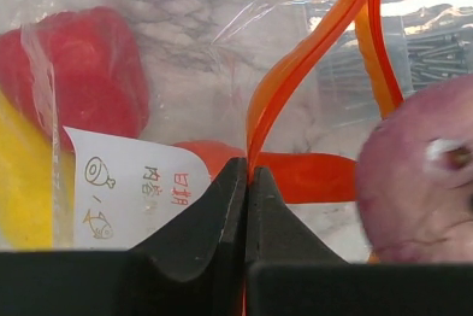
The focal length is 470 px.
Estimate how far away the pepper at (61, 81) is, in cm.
26.9
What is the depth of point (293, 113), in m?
0.346
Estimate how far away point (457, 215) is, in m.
0.136
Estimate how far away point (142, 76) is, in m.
0.308
